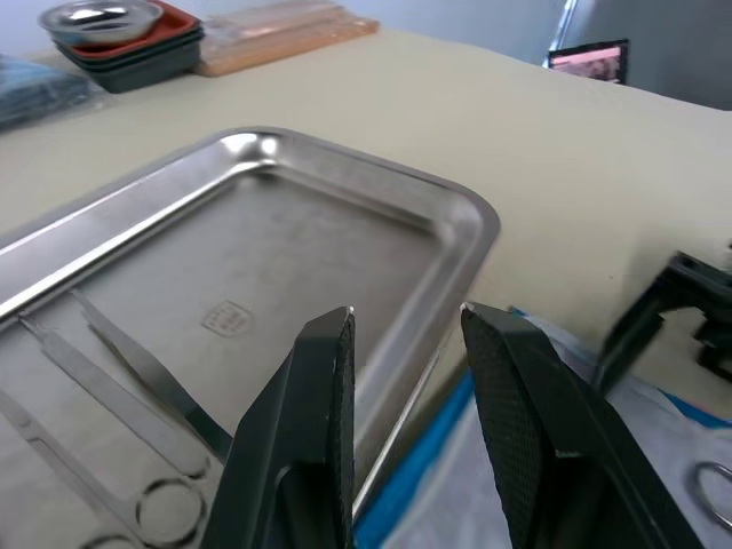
**What is the distance between the camera and the spot at (400, 341)? I need it in inches. Answer in JSON.**
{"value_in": 8.7}

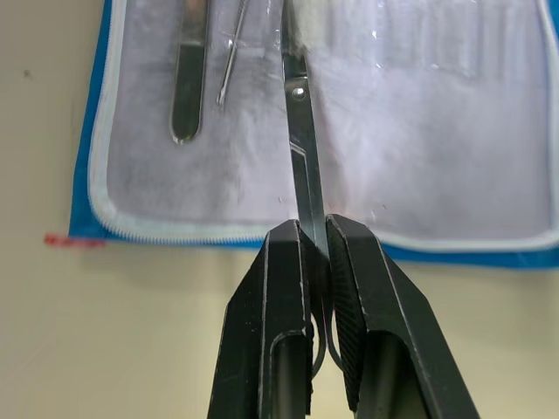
**What is the distance between the camera and the spot at (393, 102)? I need it in inches. Answer in JSON.**
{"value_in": 5.7}

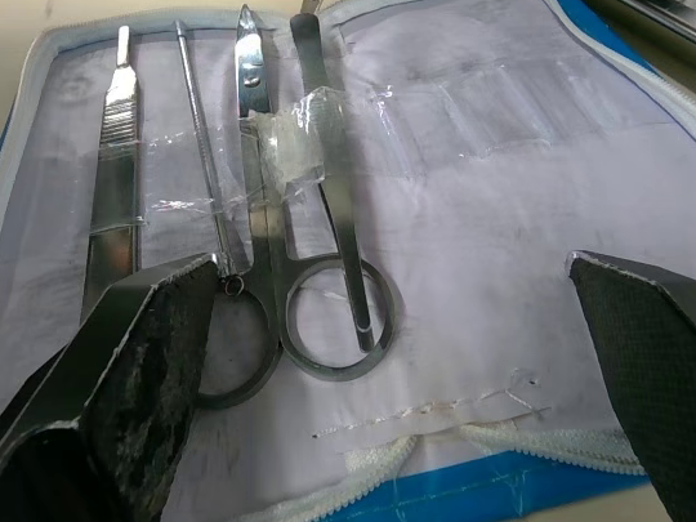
**What is the distance between the camera and the spot at (83, 347)? I need it in inches. Answer in JSON.**
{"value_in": 2.5}

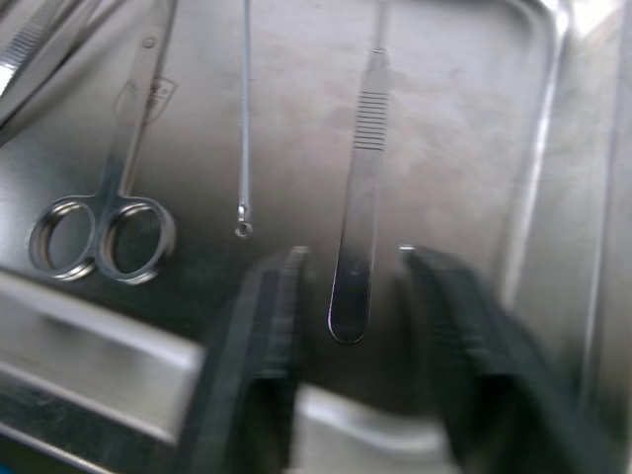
**What is the distance between the camera and the spot at (547, 86)? I need it in inches. Answer in JSON.**
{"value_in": 5.0}

